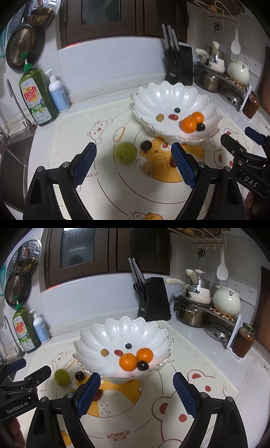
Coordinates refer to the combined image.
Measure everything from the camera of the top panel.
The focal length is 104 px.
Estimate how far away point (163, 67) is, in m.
0.526
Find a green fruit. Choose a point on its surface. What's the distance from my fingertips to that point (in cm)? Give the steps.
Where the fingertips would meet: at (133, 142), depth ≈ 13.1 cm
Green fruit: at (125, 152), depth ≈ 19.8 cm
Forward = object depth - fingertip depth = 19.8 - 13.1 = 6.7 cm
Right of the fingertips ≈ -1.5 cm
Down from the fingertips ≈ 4.0 cm
Total distance = √(forward² + right² + down²) = √(6.7² + (-1.5)² + 4.0²) = 7.9 cm
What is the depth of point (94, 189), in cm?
16.5
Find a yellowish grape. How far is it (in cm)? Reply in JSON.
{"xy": [149, 167], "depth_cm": 18.9}
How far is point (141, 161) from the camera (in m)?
0.222
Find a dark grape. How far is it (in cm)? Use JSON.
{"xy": [146, 145], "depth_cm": 23.1}
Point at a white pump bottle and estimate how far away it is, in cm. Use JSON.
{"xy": [58, 93], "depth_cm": 31.0}
